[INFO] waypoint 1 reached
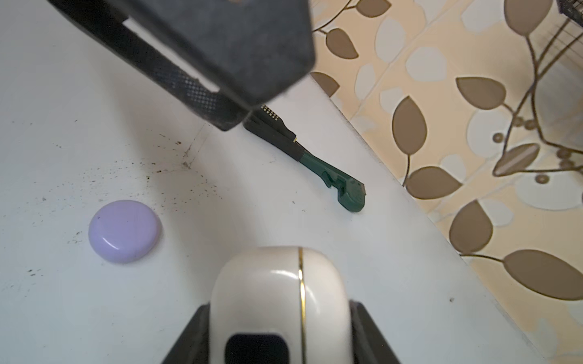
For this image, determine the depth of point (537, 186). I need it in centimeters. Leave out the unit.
48.2
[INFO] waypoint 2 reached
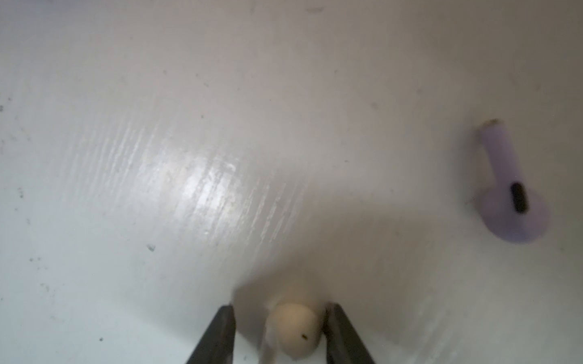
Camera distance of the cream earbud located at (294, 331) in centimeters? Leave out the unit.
9.2
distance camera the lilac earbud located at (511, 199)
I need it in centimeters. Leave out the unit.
7.5
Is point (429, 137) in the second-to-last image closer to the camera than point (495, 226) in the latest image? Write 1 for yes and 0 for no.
0
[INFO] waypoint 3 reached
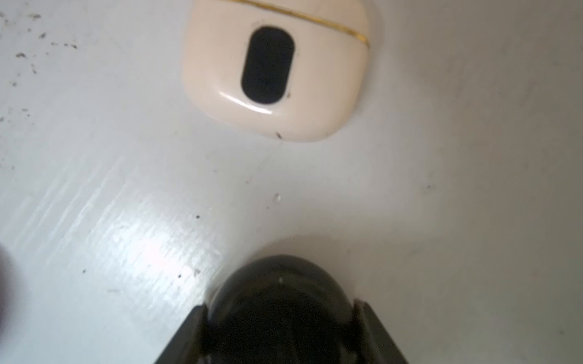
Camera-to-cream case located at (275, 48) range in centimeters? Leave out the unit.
7.0
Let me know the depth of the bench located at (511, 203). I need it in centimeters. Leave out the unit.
10.2
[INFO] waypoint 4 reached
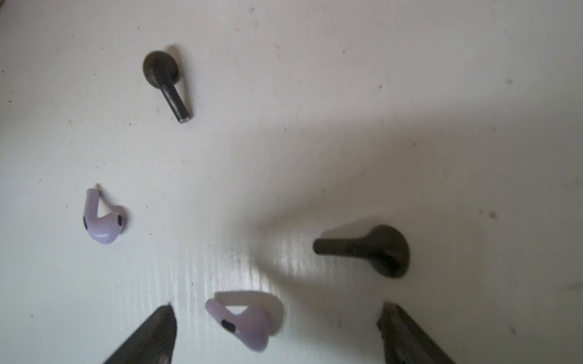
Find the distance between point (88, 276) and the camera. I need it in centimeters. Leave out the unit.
16.0
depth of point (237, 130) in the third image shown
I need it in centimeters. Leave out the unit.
9.2
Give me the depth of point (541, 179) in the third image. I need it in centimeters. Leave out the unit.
10.1
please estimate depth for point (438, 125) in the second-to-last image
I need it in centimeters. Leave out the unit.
9.7
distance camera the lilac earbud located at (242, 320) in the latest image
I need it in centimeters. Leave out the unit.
11.2
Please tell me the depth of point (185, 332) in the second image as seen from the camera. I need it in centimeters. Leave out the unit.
10.5
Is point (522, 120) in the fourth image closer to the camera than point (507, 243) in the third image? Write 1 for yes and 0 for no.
1
